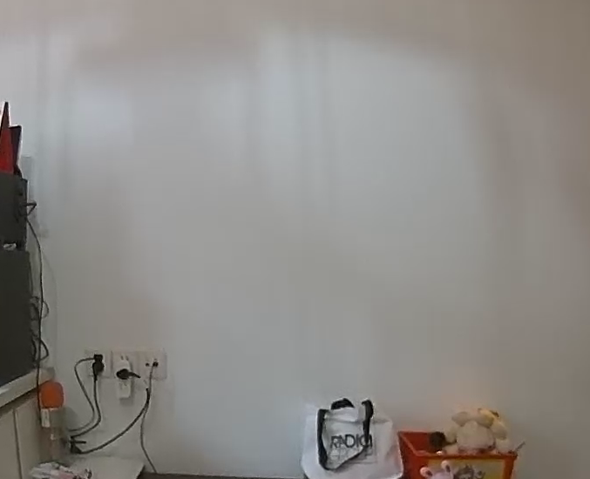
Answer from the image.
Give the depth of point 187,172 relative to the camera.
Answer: 1.69 m
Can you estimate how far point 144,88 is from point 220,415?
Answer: 1.08 m
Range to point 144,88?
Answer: 1.72 m
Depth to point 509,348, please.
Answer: 1.63 m
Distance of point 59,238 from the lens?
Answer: 1.69 m
